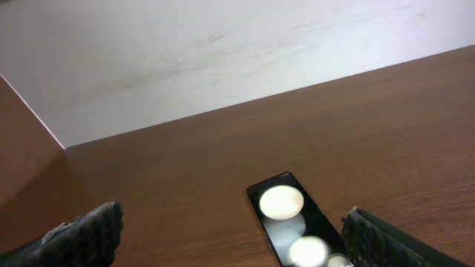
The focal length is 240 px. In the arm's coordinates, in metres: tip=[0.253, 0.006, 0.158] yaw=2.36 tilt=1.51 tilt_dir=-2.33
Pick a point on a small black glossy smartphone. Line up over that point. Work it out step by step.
Small black glossy smartphone: at (307, 244)
Going straight down, the gripper lands: below the image
Error right in the image ≈ 0.029 m
Error up in the image ≈ 0.098 m
Image right, in the arm's axes = (cos(yaw), sin(yaw)) = (cos(2.36), sin(2.36)) = (-0.710, 0.704)
Image up, in the arm's axes = (-sin(yaw), cos(yaw)) = (-0.704, -0.710)
Move = error right · image right + error up · image up = 0.029 · (-0.710, 0.704) + 0.098 · (-0.704, -0.710) = (-0.090, -0.049) m
New position = tip + move = (0.253, 0.006) + (-0.090, -0.049) = (0.163, -0.043) m
Distance to move = √((-0.090)² + (-0.049)²) = 0.102 m
Lined up to begin with (within 0.02 m)? 0.102 ≥ 0.02, so no
